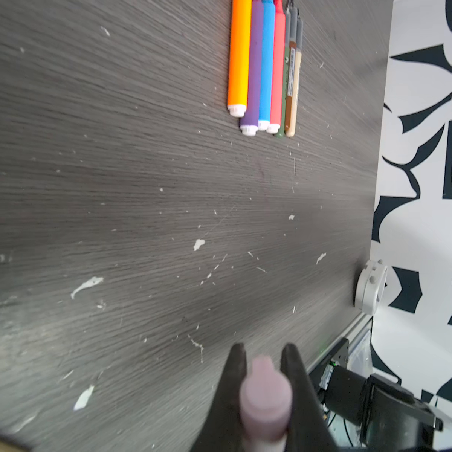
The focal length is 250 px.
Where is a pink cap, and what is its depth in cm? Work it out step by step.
Pixel: (265, 391)
Endpoints: (239, 398), (291, 398)
Size in the image = 291 - 239 = 52 px
Actual size ≈ 1.3 cm
Depth = focal length * actual size / size in the image = 250 * 1.3 / 52 = 6.2 cm
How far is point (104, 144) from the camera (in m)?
0.139
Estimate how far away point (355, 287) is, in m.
0.534
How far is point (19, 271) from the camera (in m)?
0.116
